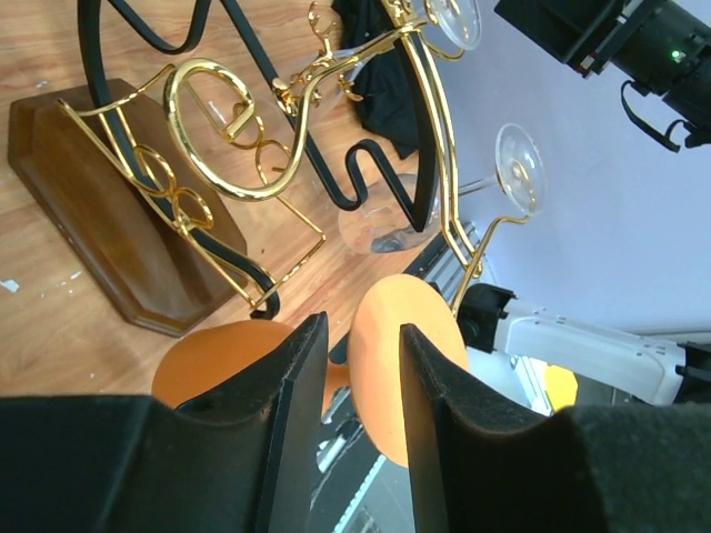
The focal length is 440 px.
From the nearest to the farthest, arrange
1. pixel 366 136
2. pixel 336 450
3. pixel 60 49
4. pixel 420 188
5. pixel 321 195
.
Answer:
1. pixel 420 188
2. pixel 60 49
3. pixel 336 450
4. pixel 321 195
5. pixel 366 136

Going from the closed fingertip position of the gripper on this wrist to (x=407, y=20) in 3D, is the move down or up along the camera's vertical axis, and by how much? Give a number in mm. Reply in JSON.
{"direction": "up", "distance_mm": 132}

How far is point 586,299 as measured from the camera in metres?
0.807

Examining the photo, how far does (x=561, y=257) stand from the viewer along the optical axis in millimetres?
794

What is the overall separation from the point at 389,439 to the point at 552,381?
102.8cm

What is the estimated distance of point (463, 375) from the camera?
0.093m

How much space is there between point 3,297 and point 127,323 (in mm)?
84

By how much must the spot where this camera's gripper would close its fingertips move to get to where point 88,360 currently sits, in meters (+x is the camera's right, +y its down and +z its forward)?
(-0.211, 0.051, 0.182)

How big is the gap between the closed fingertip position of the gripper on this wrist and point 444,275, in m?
0.627

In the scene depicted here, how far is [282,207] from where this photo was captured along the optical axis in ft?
1.654

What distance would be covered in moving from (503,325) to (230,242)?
0.334 metres

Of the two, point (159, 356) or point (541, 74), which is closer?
point (159, 356)

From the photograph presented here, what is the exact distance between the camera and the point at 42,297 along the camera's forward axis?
31.5 cm

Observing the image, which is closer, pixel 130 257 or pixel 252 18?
pixel 130 257

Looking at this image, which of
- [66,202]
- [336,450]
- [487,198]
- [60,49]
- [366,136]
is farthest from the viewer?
[487,198]

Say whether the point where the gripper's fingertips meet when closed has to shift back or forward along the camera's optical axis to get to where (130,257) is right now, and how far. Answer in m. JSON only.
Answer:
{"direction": "forward", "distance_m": 0.203}

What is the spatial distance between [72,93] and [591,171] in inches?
27.52

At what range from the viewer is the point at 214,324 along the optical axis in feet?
1.364

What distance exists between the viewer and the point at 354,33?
2.021ft

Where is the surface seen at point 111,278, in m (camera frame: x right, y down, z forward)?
(-0.199, 0.006, 0.342)

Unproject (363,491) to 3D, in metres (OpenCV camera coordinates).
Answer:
(0.002, 0.269, 0.525)

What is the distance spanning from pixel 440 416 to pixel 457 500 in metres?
0.011

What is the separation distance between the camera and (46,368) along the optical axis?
311 mm

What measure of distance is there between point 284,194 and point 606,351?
403mm

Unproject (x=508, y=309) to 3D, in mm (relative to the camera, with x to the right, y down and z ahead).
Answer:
(183, 49, 543)

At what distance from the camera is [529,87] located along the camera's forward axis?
68.8cm
